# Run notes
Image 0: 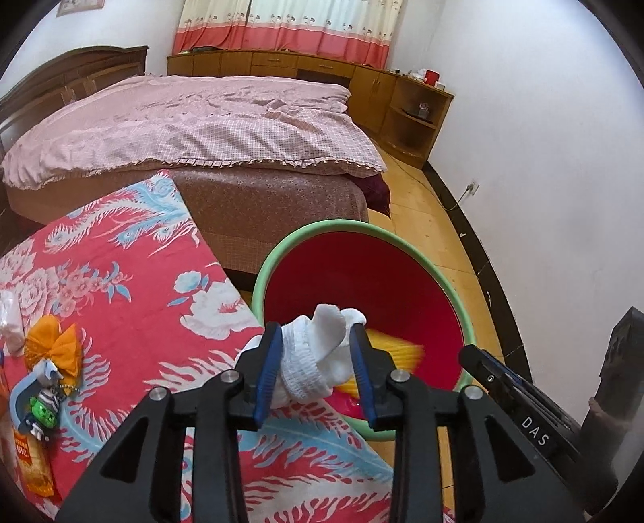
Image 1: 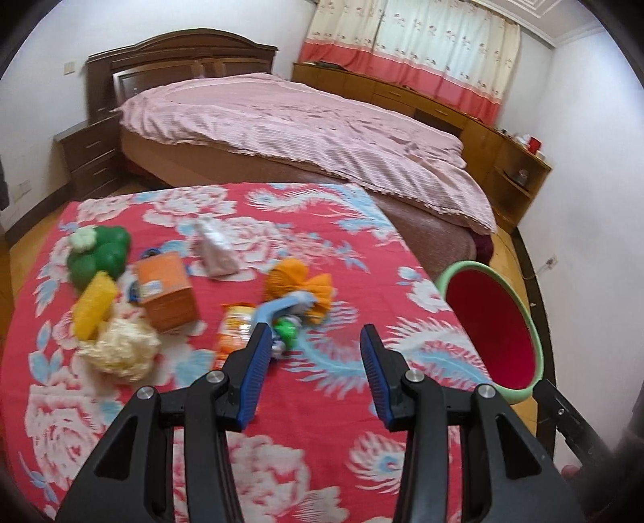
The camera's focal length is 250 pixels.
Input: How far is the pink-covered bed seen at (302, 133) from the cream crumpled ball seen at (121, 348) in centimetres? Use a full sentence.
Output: Measured point to point, the pink-covered bed seen at (302, 133) and the cream crumpled ball seen at (121, 348) are 81.9 centimeters apart.
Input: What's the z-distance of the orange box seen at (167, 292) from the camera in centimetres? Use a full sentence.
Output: In this image, the depth of the orange box seen at (167, 292) is roughly 15.6 centimeters.
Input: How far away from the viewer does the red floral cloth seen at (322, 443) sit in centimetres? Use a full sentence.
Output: Along the camera's viewing axis, the red floral cloth seen at (322, 443) is 14.9 centimeters out.
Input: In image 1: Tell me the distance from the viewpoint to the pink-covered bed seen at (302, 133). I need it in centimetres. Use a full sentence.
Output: The distance between the lens and the pink-covered bed seen at (302, 133) is 76.1 centimeters.
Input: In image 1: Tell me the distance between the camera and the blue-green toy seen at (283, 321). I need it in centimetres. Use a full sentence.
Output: The range from the camera to the blue-green toy seen at (283, 321) is 19.1 centimeters.
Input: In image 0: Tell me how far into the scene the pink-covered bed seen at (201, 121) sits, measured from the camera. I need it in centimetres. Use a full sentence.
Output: By my estimate, the pink-covered bed seen at (201, 121) is 55.8 centimeters from the camera.
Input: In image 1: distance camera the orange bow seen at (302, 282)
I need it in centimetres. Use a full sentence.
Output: The orange bow seen at (302, 282) appears at a camera distance of 23.3 centimeters.
